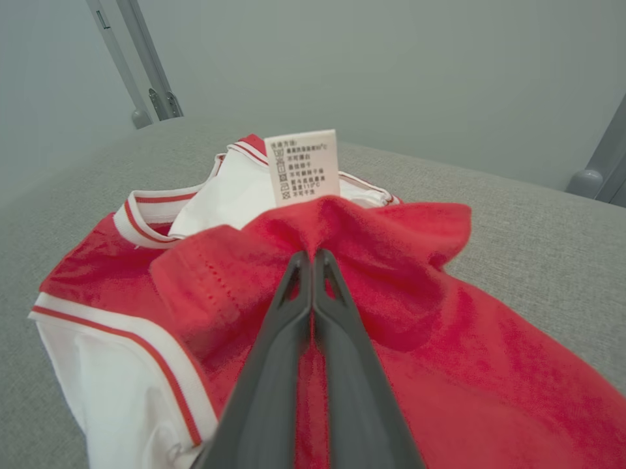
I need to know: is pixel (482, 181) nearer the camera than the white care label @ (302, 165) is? no
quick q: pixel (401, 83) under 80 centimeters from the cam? yes
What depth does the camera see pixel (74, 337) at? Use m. 0.17 meters
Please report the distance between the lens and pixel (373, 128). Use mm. 628 millimeters
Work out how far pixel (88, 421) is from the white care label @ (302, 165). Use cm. 15 centimeters
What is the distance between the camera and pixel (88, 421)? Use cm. 14 centimeters
